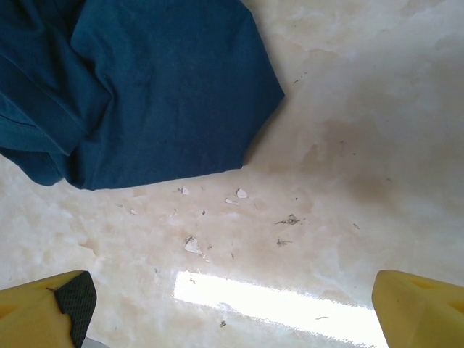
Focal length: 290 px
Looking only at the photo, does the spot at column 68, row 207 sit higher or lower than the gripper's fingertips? higher
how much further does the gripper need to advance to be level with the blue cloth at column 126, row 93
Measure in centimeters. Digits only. 16.1
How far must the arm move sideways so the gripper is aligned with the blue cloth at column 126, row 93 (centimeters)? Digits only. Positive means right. -8.3
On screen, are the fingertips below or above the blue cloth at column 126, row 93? below
